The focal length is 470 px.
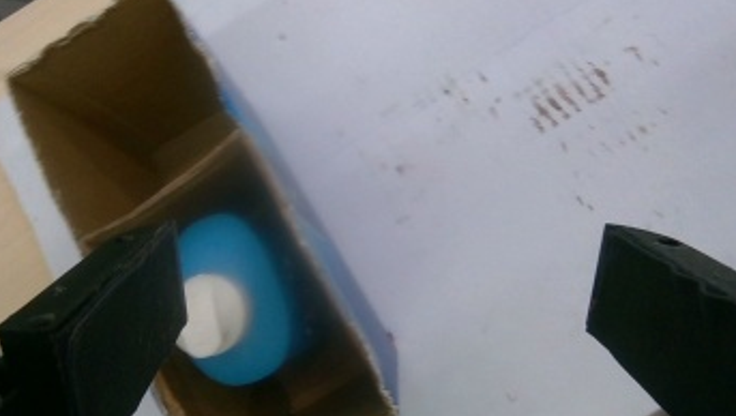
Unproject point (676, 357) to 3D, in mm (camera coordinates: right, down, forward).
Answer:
(50, 24, 78)

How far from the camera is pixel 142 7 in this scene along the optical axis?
245 millimetres

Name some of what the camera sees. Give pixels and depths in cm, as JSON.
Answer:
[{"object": "bottle", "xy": [234, 301], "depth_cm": 18.4}, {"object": "box", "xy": [104, 140], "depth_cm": 30.9}]

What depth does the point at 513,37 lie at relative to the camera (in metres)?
0.41

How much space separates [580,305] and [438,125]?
0.18 m

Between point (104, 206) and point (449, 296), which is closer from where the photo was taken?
point (104, 206)

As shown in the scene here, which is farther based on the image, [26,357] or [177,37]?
[177,37]

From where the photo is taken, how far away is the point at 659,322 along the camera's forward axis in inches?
3.22

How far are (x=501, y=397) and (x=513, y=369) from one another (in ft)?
0.08

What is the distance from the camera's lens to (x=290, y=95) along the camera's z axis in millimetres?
402

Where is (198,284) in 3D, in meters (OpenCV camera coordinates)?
(-0.067, 0.030, 0.180)

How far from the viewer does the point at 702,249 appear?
37.6cm

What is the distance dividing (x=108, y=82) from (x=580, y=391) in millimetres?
398

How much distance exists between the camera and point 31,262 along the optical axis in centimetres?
40.2

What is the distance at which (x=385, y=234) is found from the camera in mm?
383

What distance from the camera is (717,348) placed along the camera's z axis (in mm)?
70

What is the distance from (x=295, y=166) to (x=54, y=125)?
0.18 metres

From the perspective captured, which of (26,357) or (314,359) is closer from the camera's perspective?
(26,357)
